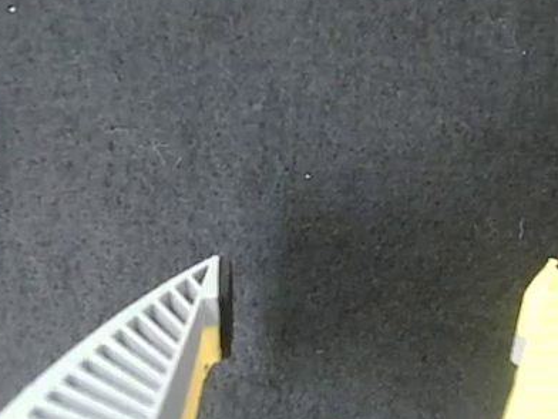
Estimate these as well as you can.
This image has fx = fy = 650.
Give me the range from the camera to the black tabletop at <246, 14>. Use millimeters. 138 mm.
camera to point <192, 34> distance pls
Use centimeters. 13.9 cm.
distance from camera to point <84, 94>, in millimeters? 142 mm.
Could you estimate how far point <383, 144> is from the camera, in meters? 0.139 m.
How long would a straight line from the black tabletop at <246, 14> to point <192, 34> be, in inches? 0.5 in.
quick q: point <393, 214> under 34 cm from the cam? Yes.
